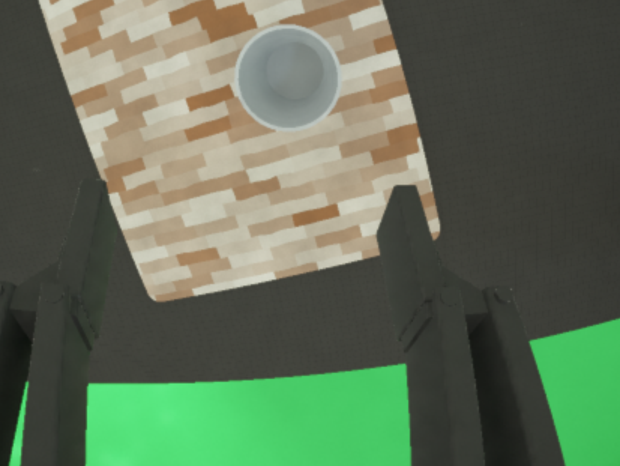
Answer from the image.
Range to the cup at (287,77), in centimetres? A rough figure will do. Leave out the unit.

45

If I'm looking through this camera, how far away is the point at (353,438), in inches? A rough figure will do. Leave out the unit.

59

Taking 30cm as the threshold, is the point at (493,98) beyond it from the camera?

yes

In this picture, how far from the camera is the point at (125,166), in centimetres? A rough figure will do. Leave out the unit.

50

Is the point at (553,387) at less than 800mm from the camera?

no

